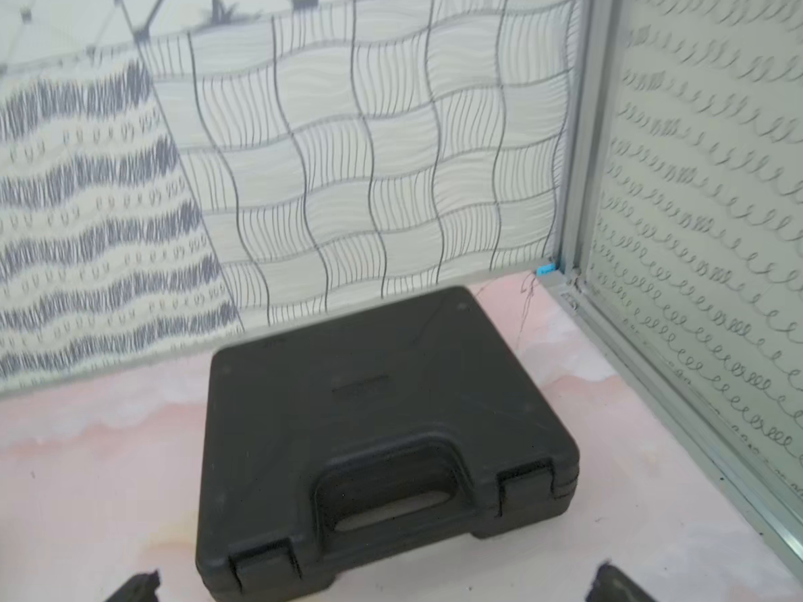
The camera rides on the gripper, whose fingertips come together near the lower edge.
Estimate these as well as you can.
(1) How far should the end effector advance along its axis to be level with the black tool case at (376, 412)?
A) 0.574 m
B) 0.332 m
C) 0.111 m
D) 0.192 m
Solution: D
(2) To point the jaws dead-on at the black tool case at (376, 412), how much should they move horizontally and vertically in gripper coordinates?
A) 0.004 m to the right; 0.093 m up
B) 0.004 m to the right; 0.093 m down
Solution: B
